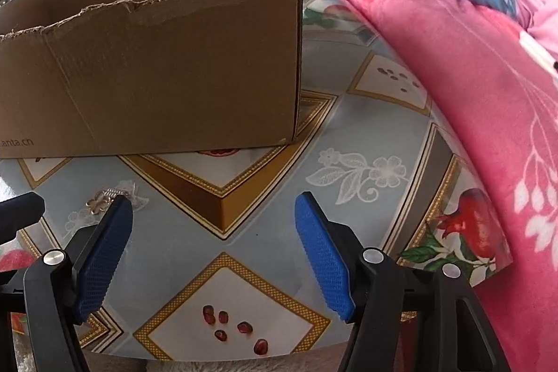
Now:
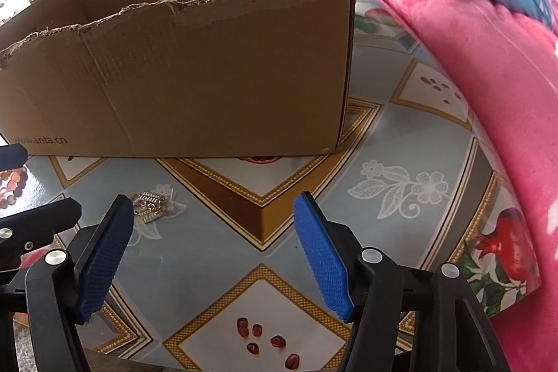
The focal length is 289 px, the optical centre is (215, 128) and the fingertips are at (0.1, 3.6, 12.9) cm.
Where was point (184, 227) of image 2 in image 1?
[148, 220]
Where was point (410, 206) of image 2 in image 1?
[368, 190]
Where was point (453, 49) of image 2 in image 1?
[411, 41]
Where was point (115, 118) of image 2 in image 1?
[78, 116]
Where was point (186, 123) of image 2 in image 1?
[145, 119]
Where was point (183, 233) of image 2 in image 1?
[147, 226]
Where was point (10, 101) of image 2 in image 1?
out of view
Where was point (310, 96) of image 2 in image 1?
[263, 88]
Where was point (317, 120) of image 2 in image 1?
[271, 111]
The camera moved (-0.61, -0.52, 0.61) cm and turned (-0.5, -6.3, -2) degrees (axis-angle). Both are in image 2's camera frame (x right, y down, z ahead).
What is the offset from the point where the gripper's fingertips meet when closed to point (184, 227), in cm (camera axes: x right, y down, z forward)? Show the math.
Same point in image 1: (148, 220)
Lens distortion: small
Without the rotation = (148, 220) rotated by (0.5, 6.3, 2) degrees = (178, 214)
Disparity in y = 214 - 227 = -13 px
Pixels from centre = 214 - 128 = 86 px
Depth = (focal length * move down - pixels from centre * move ahead) / disparity = (289 * (-0.52) - 86 * 0.61) / (-13) = (-150.28 - 52.46) / (-13) = -202.74 / (-13) = 15.6 cm
Right of the camera ≈ -1.7 cm
Down from the camera ≈ 5.6 cm
Offset = (right, down, depth) - fingertips = (-1.7, 5.6, 15.6) - (0.1, 3.6, 12.9) = (-1.8, 2.0, 2.7) cm
If I closed now, would that point be between the fingertips? no
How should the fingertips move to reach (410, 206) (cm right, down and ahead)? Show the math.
Same point in image 1: (368, 190)
Lens distortion: too large to triangulate
Depth by eye ≈ 12.5 cm
Right of the camera ≈ 10.5 cm
Down from the camera ≈ 4.2 cm
Offset = (right, down, depth) - fingertips = (10.5, 4.2, 12.5) - (0.1, 3.6, 12.9) = (10.4, 0.6, -0.4) cm
If I closed now, would that point be between the fingertips? no
